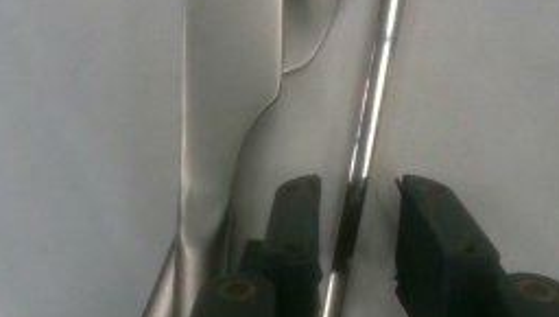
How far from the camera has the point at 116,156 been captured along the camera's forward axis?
0.12 metres

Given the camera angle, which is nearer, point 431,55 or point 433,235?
point 433,235

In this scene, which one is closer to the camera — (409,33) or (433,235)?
(433,235)

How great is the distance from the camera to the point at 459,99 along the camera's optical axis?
0.11m

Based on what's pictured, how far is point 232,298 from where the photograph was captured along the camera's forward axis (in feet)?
0.22

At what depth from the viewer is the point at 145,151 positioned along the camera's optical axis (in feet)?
0.39

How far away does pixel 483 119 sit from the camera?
110 mm

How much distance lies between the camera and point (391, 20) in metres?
0.11

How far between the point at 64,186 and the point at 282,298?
0.245ft

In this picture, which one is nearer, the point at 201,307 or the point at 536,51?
the point at 201,307

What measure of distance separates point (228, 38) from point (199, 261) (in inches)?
1.85

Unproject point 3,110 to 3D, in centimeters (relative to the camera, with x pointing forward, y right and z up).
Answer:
(12.1, -6.7, 1.2)

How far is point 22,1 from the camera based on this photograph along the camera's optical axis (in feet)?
0.39

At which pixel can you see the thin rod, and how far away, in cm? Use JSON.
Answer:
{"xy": [381, 62], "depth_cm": 11.2}

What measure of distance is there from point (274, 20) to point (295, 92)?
0.02m

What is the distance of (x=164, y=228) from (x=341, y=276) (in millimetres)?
45

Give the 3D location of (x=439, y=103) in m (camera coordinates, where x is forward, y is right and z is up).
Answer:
(0.111, 0.038, 0.013)

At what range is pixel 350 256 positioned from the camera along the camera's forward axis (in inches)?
4.48
